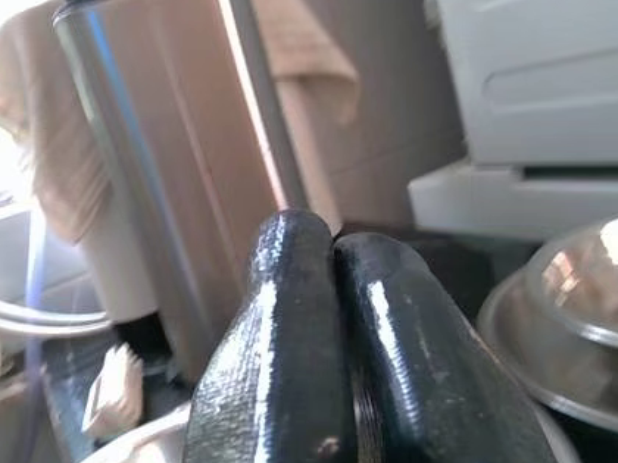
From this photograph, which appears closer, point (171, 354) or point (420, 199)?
point (171, 354)

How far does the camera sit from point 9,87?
38.9cm

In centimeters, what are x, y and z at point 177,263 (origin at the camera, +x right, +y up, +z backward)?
(-7.5, -1.8, -33.6)

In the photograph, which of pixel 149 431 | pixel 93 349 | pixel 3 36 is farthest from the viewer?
pixel 93 349

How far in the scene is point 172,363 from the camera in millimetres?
391

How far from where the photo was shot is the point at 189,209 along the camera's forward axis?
1.084 ft

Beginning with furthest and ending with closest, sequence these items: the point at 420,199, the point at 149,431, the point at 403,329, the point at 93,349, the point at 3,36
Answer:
the point at 420,199 > the point at 93,349 > the point at 3,36 > the point at 149,431 > the point at 403,329

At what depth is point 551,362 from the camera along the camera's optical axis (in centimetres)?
24.2

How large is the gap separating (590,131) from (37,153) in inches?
15.34

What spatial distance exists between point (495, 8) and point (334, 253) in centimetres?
44.9

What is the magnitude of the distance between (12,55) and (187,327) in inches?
8.70

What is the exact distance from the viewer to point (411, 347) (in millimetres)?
65

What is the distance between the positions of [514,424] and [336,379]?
19mm

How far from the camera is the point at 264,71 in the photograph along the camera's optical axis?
0.34 m

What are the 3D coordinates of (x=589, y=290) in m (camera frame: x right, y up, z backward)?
(0.120, -0.025, -0.265)

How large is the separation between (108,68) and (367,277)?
0.923ft

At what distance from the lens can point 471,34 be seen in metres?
0.50

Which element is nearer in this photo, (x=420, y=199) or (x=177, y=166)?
(x=177, y=166)

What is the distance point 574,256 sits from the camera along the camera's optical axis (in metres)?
0.28

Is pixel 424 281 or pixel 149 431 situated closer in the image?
pixel 424 281

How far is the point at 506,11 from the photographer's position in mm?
470

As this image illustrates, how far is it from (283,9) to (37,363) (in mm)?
341

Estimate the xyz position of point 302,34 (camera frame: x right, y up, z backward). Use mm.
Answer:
(-6, 154, -465)
